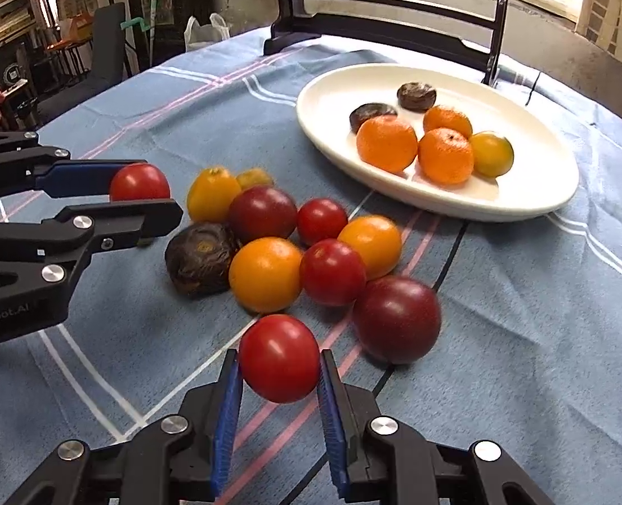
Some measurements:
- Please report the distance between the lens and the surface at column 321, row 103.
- ~30.3 centimeters
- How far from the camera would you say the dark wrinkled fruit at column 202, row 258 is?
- ~17.8 centimeters
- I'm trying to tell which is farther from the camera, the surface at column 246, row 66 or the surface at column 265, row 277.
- The surface at column 246, row 66
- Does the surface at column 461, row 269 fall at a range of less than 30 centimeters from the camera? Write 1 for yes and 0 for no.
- 1
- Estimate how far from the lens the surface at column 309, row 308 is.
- ~18.2 centimeters
